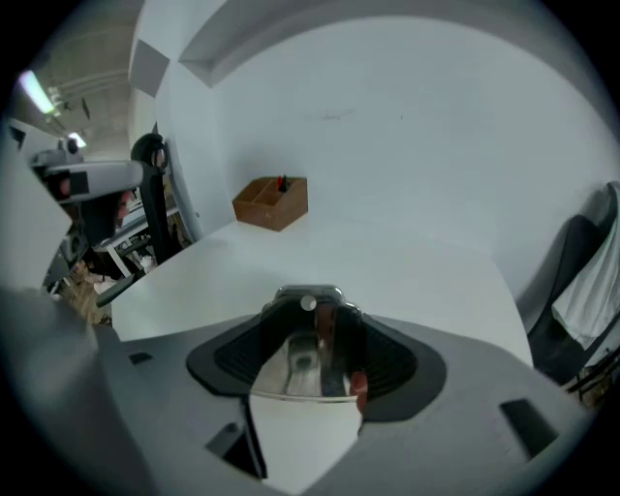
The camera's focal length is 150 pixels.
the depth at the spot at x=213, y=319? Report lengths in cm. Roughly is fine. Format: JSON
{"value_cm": 20}
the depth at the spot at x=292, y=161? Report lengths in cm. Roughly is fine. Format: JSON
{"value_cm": 43}
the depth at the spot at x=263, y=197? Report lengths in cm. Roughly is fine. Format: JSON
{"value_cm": 42}
